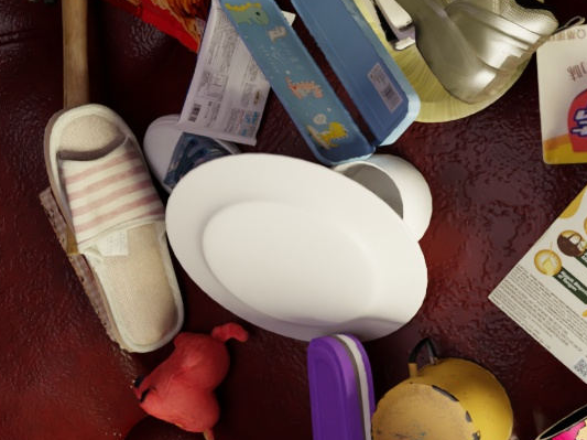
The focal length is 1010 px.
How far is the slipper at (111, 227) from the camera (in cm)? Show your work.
Edge pixels: (63, 110), (160, 348)
Actual size parallel to the image plane ≈ 25.6 cm
Apparent size = sqrt((160 - 63)^2 + (348 - 110)^2) = 257 px
Depth = focal length * actual size / apparent size = 1010 * 25.6 / 257 = 100.6 cm
